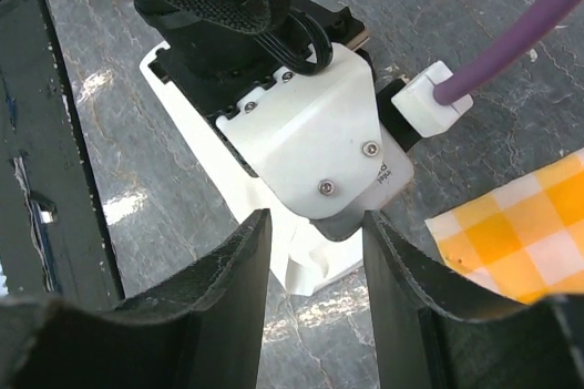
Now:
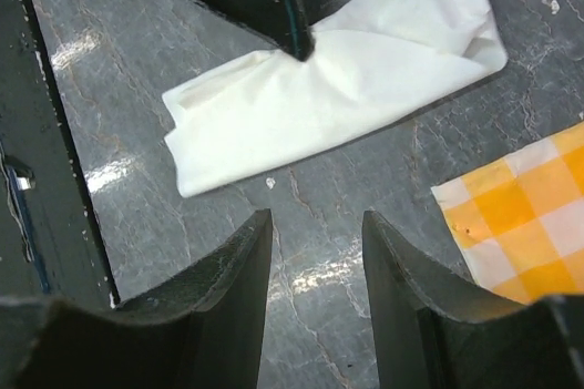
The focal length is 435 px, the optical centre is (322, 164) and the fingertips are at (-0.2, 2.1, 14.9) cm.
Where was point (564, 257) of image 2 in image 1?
[550, 285]
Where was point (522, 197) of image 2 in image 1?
[509, 229]
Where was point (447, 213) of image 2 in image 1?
[440, 244]
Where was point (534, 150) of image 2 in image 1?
[519, 185]
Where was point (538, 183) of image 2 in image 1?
[523, 215]
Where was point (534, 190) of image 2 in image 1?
[520, 222]
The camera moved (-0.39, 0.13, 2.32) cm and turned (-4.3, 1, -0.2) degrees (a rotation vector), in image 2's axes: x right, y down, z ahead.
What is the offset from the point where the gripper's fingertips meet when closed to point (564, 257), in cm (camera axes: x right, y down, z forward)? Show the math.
Match in image 1: (550, 285)
Lens distortion: small
Corrected for the turn = (550, 285) rotated by (4.3, -1, 0.2) degrees = (536, 250)
Parallax in x = 536 - 564 = -28 px
Pixels from centre = 536 - 322 = 214 px
Depth = (focal length · move right - pixels from centre · move ahead) / parallax = (435 · (-0.39) - 214 · 2.32) / (-28) = (-169.65 - 496.48) / (-28) = -666.13 / (-28) = 23.8 cm
Right of the camera ≈ 13.4 cm
Down from the camera ≈ 5.1 cm
From the fingertips = (right, down, depth) - fingertips = (13.4, 5.1, 23.8) - (-0.2, 2.1, 14.9) = (13.6, 3.0, 8.9) cm
Would closing now pinch that exact spot? no
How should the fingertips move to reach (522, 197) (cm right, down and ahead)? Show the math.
Match in image 1: (509, 229)
Lens distortion: small
Corrected for the turn = (509, 229) rotated by (4.3, -1, 0.2) degrees = (498, 196)
Parallax in x = 498 - 522 = -24 px
Pixels from centre = 498 - 322 = 176 px
Depth = (focal length · move right - pixels from centre · move ahead) / parallax = (435 · (-0.39) - 176 · 2.32) / (-24) = (-169.65 - 408.32) / (-24) = -577.97 / (-24) = 24.1 cm
Right of the camera = (x - centre x) · depth / focal length = (522 - 322) · 24.1 / 435 = 11.1 cm
Down from the camera = (y - centre y) · depth / focal length = (197 - 164) · 24.1 / 435 = 1.8 cm
From the fingertips = (right, down, depth) - fingertips = (11.1, 1.8, 24.1) - (-0.2, 2.1, 14.9) = (11.3, -0.3, 9.2) cm
Would closing now pinch that exact spot? no
